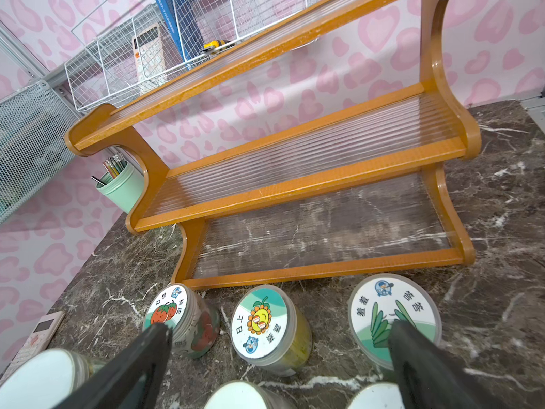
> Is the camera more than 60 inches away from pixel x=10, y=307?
no
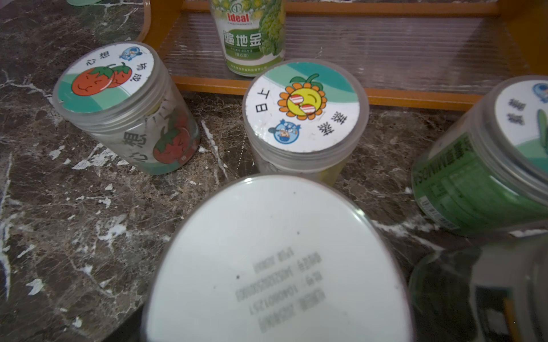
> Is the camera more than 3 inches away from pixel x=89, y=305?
yes
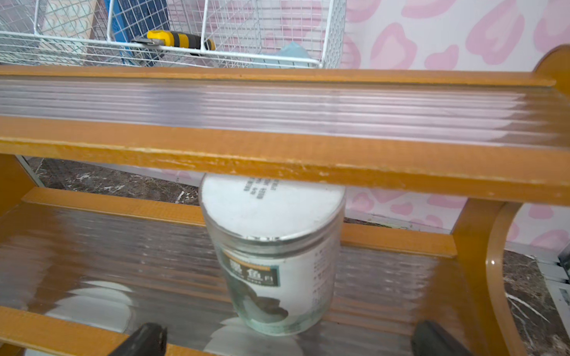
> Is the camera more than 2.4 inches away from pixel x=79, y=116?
yes
